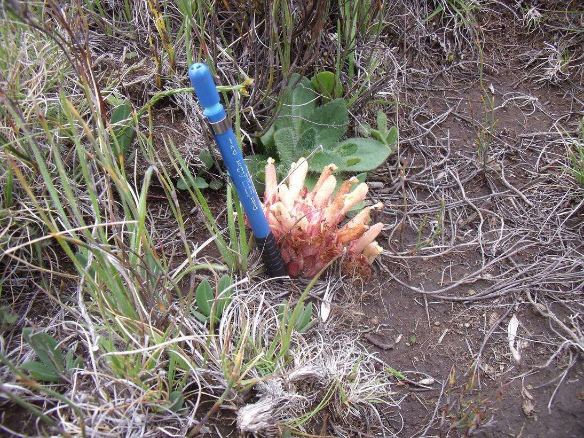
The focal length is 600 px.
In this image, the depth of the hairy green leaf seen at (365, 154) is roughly 42.7cm.
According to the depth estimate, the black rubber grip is 35.6cm from the camera.
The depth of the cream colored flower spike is 36.3cm.
